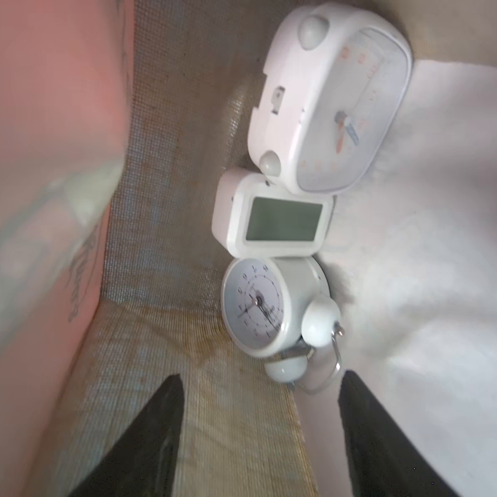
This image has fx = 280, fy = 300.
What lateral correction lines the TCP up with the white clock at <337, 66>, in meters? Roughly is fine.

0.04m to the right

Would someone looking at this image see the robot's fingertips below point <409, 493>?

No

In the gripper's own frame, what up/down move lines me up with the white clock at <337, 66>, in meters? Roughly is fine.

0.10m up

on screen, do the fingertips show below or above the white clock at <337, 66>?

Below

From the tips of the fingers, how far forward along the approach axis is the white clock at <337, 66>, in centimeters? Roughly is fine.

Approximately 9cm

